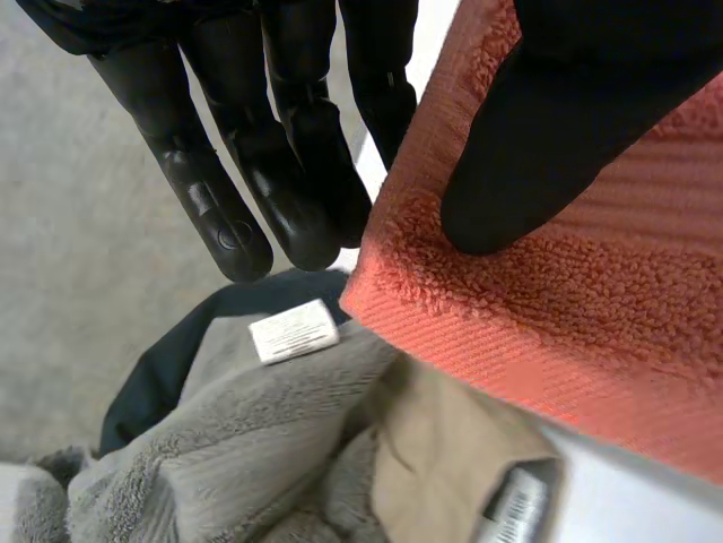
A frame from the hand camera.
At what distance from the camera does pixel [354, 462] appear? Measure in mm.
The depth is 251 mm.
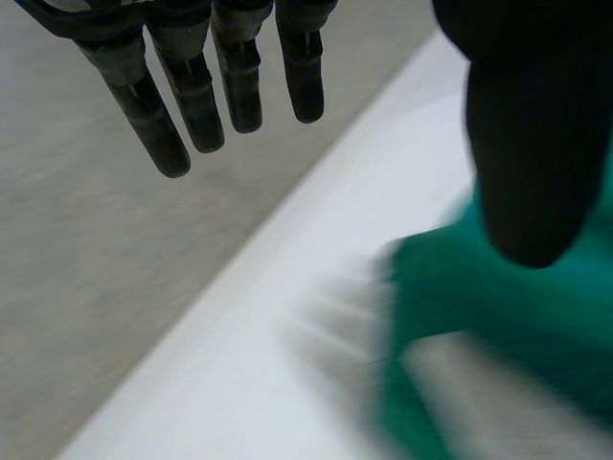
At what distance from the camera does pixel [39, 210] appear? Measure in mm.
The depth is 488 mm.
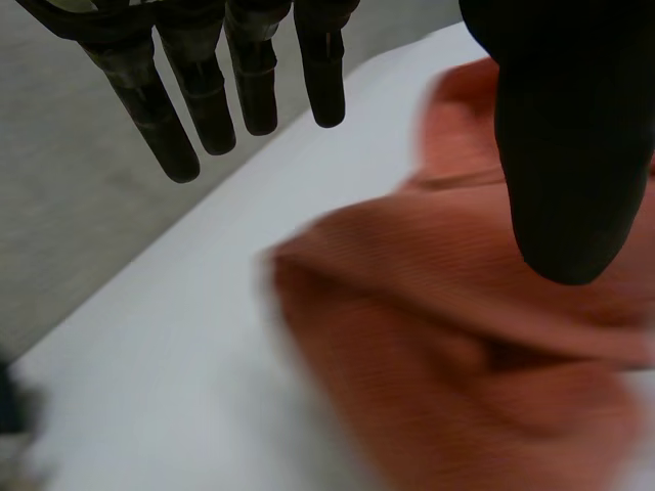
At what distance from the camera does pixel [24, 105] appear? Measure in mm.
The depth is 545 mm.
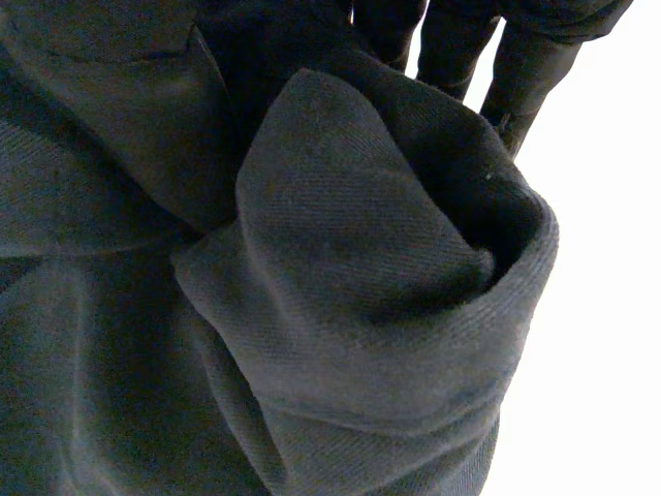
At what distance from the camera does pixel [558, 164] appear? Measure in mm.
The depth is 599 mm.
